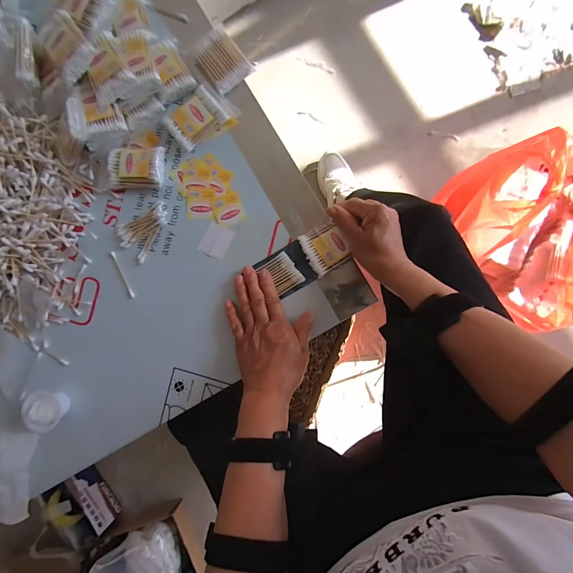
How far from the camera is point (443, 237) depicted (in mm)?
380

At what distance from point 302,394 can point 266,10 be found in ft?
3.674

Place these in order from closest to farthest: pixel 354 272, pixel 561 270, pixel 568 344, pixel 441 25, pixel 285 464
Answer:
1. pixel 285 464
2. pixel 354 272
3. pixel 561 270
4. pixel 568 344
5. pixel 441 25

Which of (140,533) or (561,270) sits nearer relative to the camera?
(561,270)

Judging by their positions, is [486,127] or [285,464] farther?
[486,127]

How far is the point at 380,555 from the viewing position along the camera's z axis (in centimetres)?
19.1

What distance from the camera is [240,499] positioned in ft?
0.923

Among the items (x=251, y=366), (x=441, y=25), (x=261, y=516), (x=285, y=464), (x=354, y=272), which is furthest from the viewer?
(x=441, y=25)

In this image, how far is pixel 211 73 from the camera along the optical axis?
40.7cm

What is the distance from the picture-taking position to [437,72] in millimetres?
856

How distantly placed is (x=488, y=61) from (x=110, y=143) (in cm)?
99.8

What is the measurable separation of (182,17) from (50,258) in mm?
394

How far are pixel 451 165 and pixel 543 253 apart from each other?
36.6 centimetres

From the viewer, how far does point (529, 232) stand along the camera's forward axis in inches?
23.15

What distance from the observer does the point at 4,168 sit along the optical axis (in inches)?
15.02

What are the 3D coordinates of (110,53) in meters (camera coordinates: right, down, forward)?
(-0.223, -0.295, 0.376)

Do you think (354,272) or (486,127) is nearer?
(354,272)

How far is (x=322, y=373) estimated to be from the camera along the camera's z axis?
815 millimetres

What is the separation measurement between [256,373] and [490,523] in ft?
0.796

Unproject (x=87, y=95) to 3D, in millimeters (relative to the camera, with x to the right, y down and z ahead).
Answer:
(-259, -249, 387)

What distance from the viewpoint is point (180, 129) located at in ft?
1.315

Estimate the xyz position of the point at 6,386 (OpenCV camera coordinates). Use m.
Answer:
(-0.397, 0.142, 0.422)

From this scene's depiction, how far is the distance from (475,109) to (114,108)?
907 millimetres
